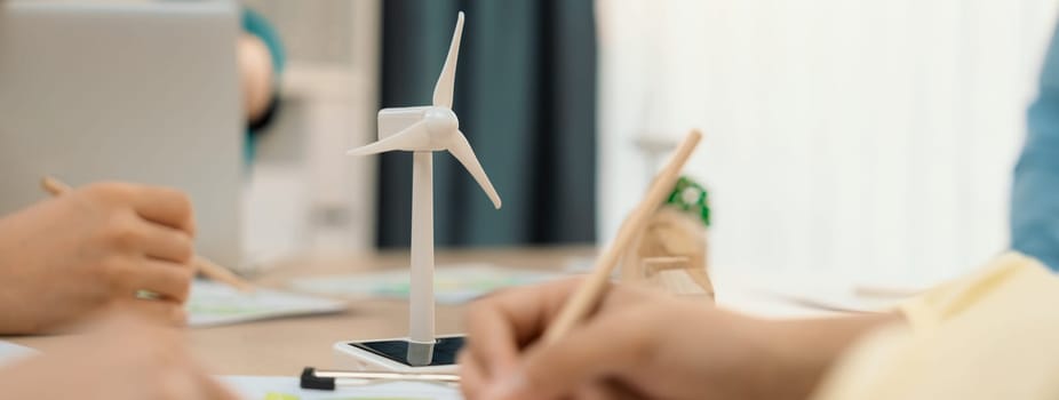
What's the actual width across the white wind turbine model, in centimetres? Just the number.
9.2
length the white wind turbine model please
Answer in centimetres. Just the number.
21.8
